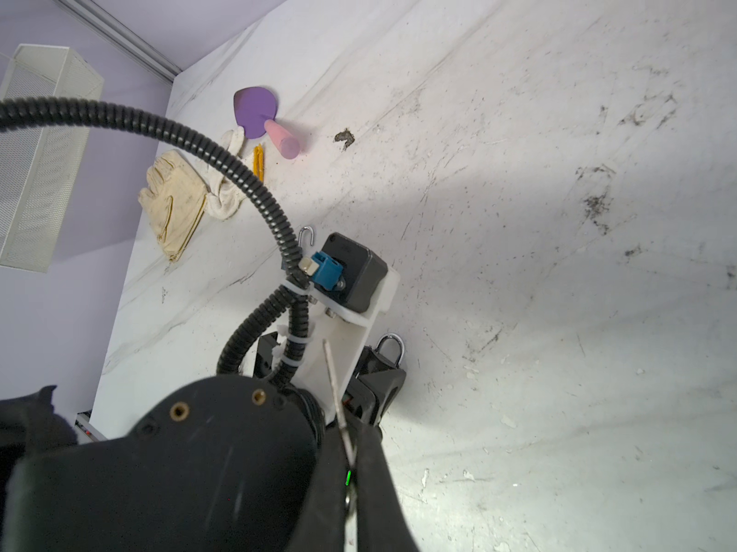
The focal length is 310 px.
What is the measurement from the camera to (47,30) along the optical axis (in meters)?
0.52

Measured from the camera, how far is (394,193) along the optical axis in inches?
12.20

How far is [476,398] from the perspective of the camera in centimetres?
23.9

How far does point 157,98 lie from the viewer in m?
0.68

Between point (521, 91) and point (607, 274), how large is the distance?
15.6cm

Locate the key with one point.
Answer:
[332,381]

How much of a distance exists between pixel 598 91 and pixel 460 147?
10.0cm

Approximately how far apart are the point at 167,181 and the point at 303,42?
0.35 metres

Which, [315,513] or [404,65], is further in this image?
[404,65]

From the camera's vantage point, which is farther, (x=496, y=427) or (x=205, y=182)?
(x=205, y=182)

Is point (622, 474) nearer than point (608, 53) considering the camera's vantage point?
Yes

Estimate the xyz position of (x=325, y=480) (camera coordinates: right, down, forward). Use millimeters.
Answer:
(-10, 44, 73)

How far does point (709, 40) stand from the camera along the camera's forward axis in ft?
0.70

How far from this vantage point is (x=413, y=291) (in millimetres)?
280

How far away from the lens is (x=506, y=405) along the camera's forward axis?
22.9 cm

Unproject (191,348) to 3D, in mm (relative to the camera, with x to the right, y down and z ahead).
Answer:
(-256, 97, 433)

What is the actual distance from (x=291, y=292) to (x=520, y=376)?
17.6 cm

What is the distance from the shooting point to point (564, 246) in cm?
23.0
